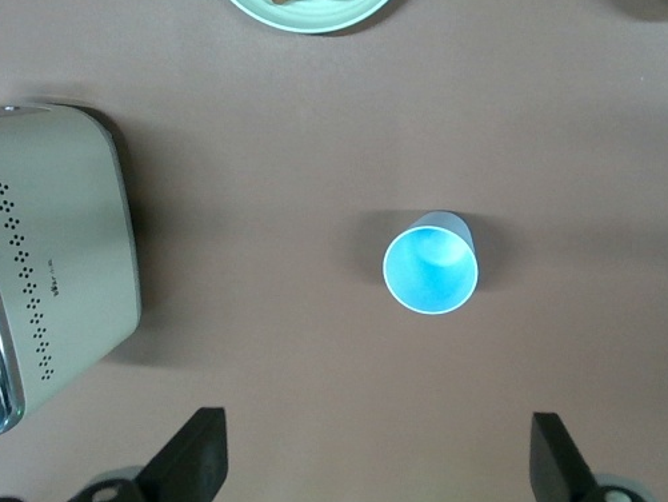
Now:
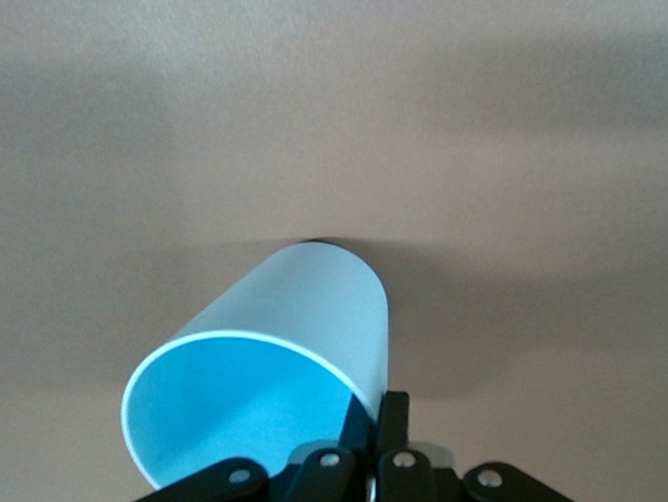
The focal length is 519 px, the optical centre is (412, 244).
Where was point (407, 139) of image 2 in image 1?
[499, 168]
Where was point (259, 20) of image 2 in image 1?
[444, 117]
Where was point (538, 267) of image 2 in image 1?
[552, 228]
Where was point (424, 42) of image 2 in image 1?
[511, 130]
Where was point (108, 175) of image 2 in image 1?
[367, 174]
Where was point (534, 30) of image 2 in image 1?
[555, 128]
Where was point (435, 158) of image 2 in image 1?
[510, 177]
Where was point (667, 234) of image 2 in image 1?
[610, 217]
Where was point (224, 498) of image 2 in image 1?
on the gripper
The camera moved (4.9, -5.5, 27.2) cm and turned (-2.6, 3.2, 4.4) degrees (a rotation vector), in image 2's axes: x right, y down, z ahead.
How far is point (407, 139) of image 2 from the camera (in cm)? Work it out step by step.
Match in image 1: (499, 168)
Lens distortion: small
Corrected for the turn = (499, 168) rotated by (2.6, -3.2, -4.4) degrees = (463, 139)
Parallax in x = 463 − 407 = 56 px
Pixels from centre = 463 − 412 = 51 px
Depth = (focal length × move right − pixels from centre × move ahead) / parallax = (519 × 4.9 − 51 × 27.2) / 56 = (2543.1 − 1387.2) / 56 = 1155.9 / 56 = 20.6 cm
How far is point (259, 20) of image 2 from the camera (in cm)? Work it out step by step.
Match in image 1: (444, 117)
Lens distortion: small
Corrected for the turn = (444, 117) rotated by (2.6, -3.2, -4.4) degrees = (404, 91)
Parallax in x = 404 − 259 = 145 px
Pixels from centre = 404 − 412 = -8 px
Depth = (focal length × move right − pixels from centre × move ahead) / parallax = (519 × 4.9 − (-8) × 27.2) / 145 = (2543.1 − (-217.6)) / 145 = 2760.7 / 145 = 19.0 cm
